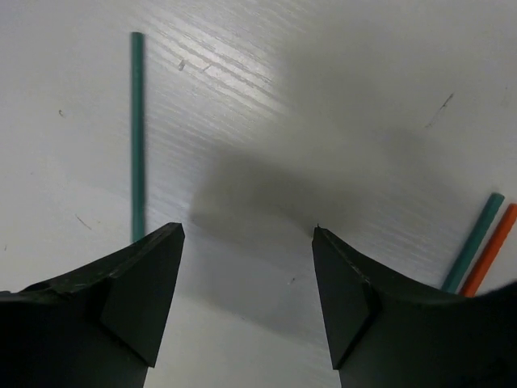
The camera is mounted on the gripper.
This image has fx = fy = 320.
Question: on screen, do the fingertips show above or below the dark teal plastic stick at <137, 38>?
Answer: below

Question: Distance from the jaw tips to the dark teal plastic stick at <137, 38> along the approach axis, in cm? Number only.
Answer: 5.6

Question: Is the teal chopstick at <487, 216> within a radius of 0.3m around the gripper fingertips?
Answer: yep

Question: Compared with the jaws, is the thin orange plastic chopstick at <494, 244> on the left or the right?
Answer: right

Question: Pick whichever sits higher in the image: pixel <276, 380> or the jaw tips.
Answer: the jaw tips

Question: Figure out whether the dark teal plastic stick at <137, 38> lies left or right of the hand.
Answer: left

